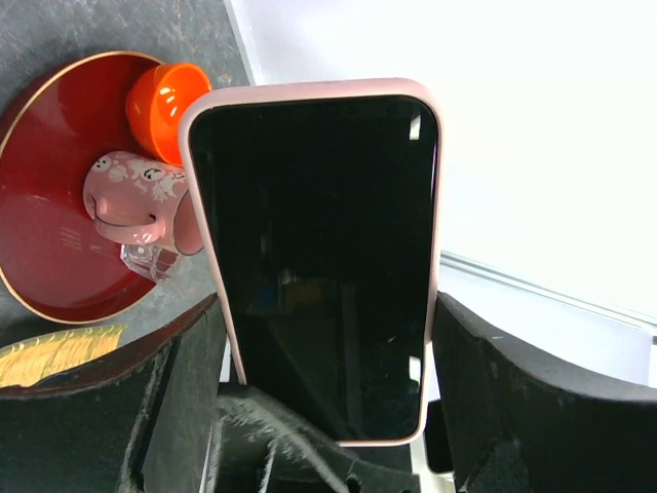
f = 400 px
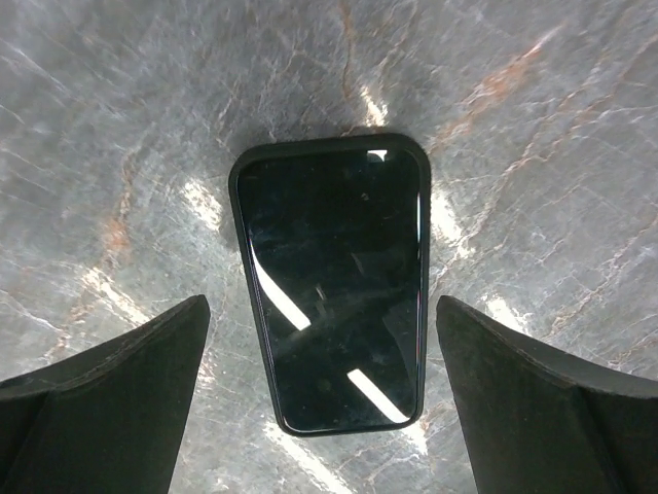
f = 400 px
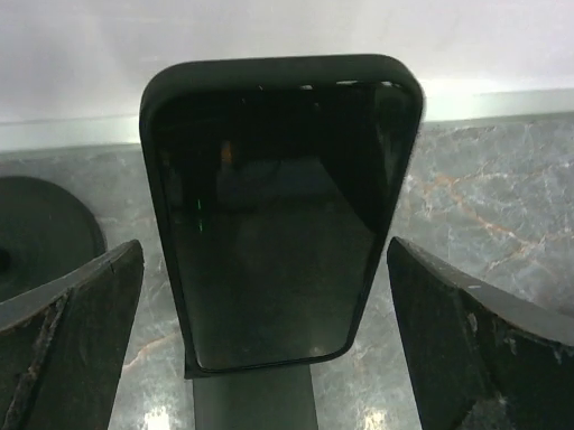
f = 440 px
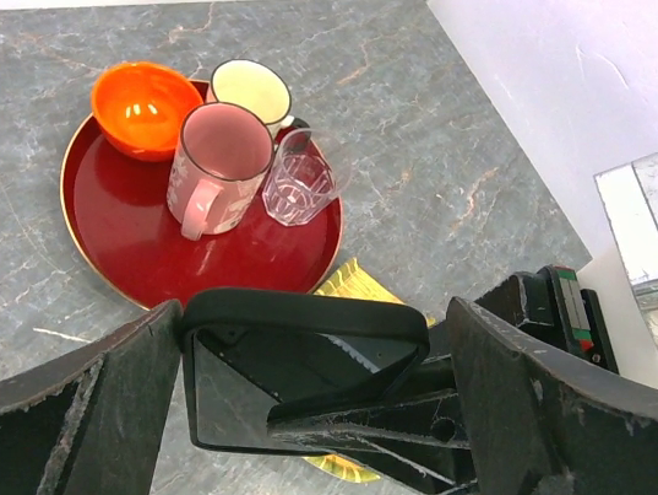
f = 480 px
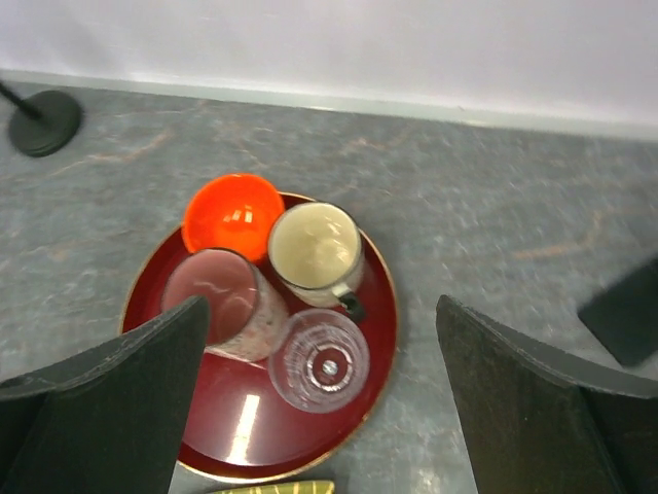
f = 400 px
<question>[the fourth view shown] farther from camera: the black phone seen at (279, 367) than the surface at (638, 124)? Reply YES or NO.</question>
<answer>NO</answer>
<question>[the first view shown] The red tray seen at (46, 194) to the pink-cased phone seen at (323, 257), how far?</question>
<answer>About 0.369 m</answer>
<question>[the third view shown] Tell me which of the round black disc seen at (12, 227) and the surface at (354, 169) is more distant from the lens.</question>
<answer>The round black disc seen at (12, 227)</answer>
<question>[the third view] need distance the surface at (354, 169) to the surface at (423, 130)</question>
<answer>About 0.240 m</answer>
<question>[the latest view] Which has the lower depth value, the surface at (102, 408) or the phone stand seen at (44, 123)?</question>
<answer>The surface at (102, 408)</answer>
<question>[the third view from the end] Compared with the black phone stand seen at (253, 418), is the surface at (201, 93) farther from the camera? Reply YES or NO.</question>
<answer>NO</answer>
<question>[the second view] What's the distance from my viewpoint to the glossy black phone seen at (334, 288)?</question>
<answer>About 0.171 m</answer>
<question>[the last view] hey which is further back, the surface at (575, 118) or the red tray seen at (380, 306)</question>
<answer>The surface at (575, 118)</answer>
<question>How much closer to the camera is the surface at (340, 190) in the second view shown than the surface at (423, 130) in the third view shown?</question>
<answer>0.184 m</answer>
